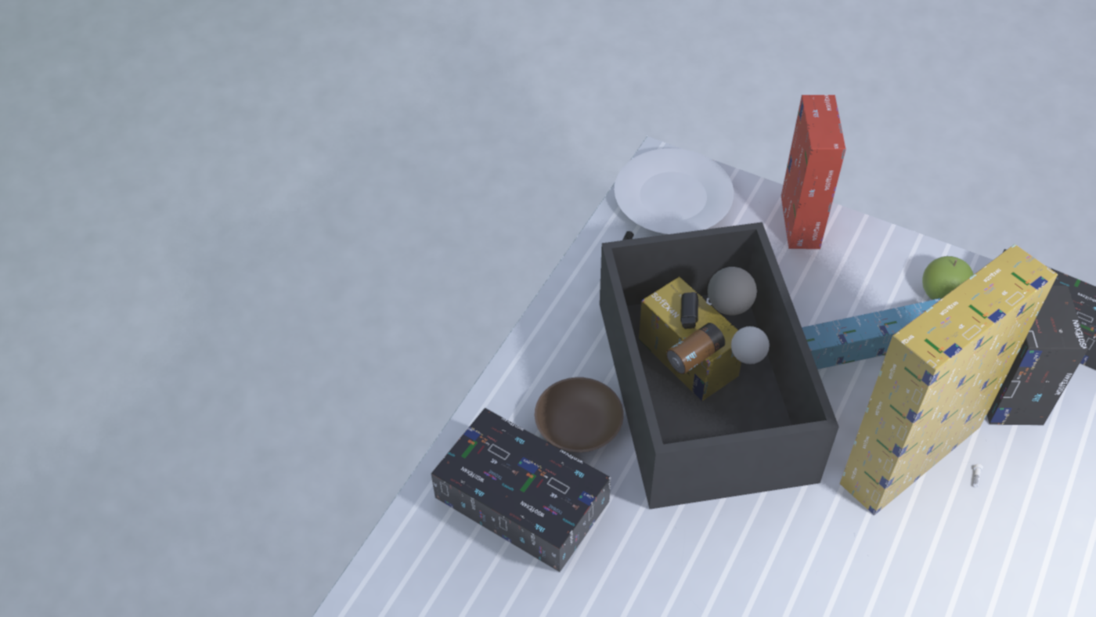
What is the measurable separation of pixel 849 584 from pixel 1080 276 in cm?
135.8

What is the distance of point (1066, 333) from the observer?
4.263 ft

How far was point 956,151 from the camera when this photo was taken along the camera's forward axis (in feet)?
8.503

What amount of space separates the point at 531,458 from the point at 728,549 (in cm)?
24.0

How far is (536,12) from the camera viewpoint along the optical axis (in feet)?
9.528

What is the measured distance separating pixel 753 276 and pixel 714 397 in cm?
16.7

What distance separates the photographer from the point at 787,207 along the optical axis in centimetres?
158.9

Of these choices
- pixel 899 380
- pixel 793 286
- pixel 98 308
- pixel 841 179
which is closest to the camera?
pixel 899 380

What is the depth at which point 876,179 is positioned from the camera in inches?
100.07

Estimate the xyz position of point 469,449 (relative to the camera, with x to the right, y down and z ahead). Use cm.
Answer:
(-8.8, 15.7, 133.1)

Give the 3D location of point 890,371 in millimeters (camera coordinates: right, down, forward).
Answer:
(338, 62, 1173)

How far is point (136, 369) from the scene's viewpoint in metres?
2.254

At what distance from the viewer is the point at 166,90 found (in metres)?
2.744

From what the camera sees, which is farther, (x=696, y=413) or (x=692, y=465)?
(x=696, y=413)

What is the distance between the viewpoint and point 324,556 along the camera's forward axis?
2.010 meters

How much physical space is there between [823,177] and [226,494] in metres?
1.196

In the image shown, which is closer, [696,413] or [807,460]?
[807,460]
